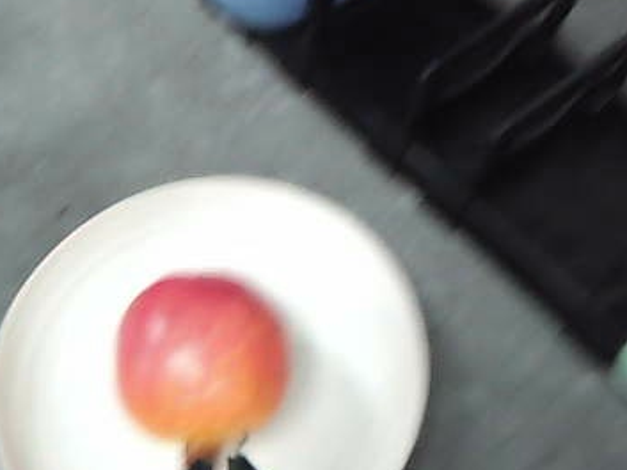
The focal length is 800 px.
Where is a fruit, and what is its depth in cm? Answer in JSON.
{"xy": [199, 348], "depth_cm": 31.9}
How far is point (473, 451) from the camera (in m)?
0.37
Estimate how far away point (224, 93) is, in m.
0.48
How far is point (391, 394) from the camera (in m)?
0.37
